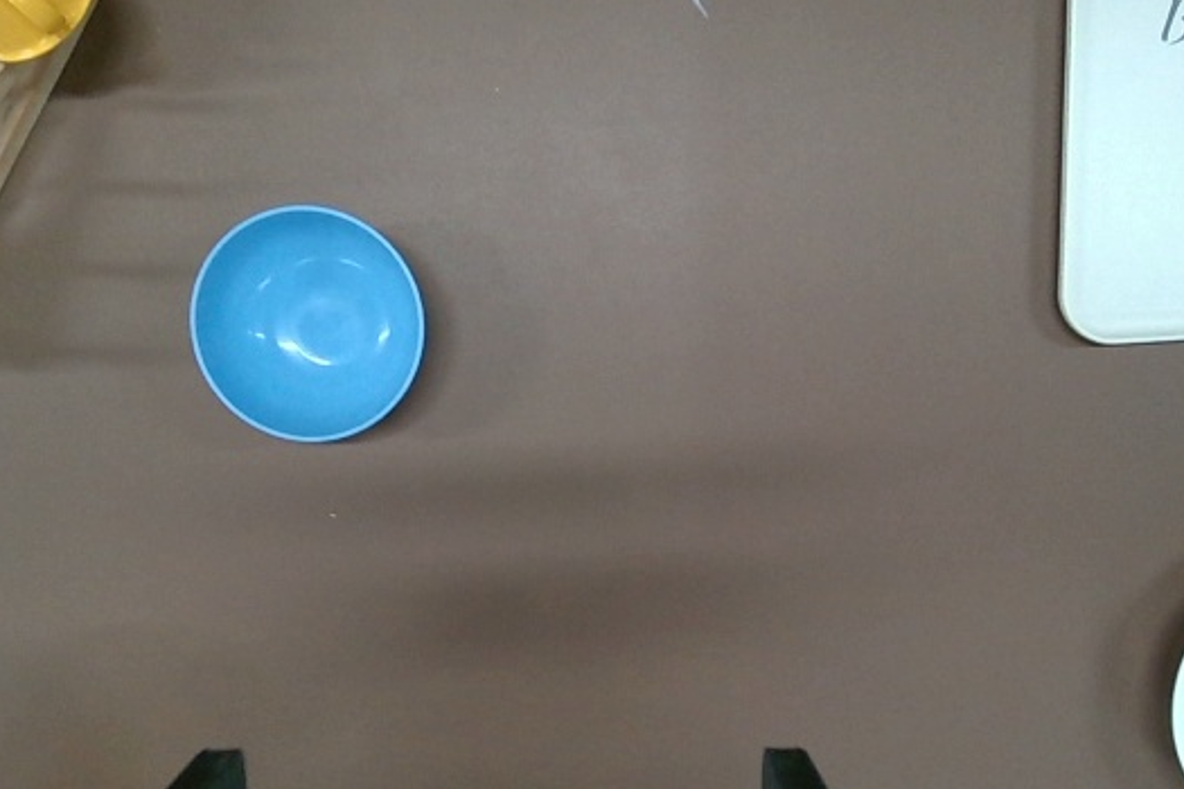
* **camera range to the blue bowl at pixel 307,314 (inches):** 21
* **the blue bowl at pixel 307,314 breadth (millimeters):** 132
